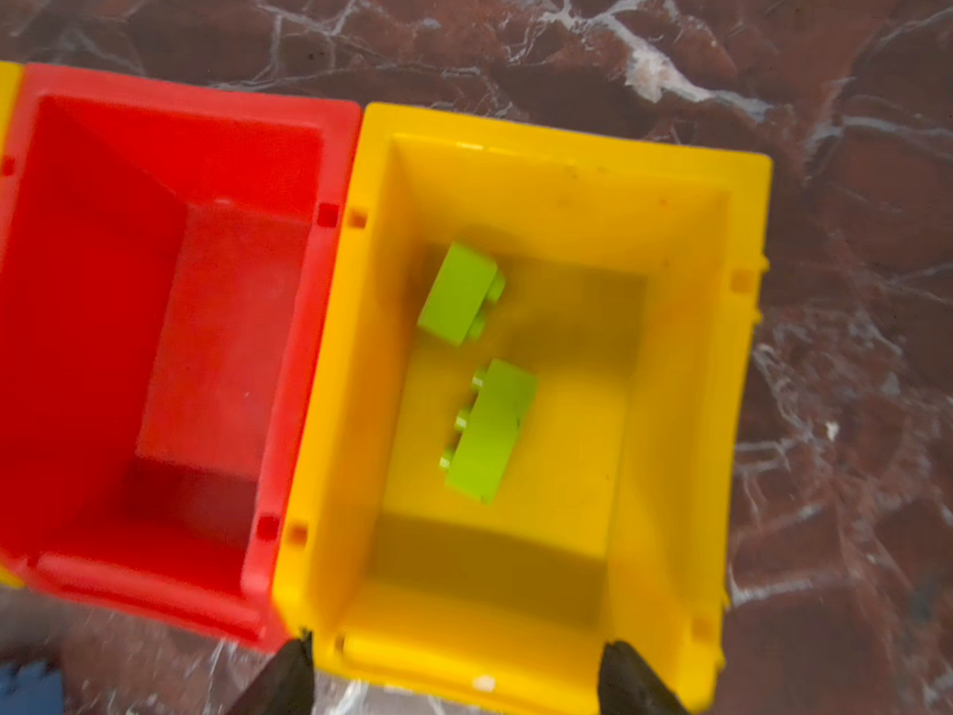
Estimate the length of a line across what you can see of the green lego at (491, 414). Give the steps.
Actual size ≈ 4.8 cm
Edges: (461, 491), (511, 364)
Size in pixels = √((511 - 461)² + (491 - 364)²) = 136 px
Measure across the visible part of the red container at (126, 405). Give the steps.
Actual size ≈ 18.3 cm
Edges: (98, 603), (172, 84)
Size in pixels = √((172 - 98)² + (603 - 84)²) = 524 px
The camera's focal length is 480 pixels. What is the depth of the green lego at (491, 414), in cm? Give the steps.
Distance from the camera = focal length × actual size / size in pixels = 480 × 4.8 / 136 = 16.9 cm
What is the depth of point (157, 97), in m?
0.156
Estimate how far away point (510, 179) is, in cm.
15.3
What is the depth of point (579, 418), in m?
0.205
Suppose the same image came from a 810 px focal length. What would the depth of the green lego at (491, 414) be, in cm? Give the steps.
Distance from the camera = focal length × actual size / size in pixels = 810 × 4.8 / 136 = 28.6 cm
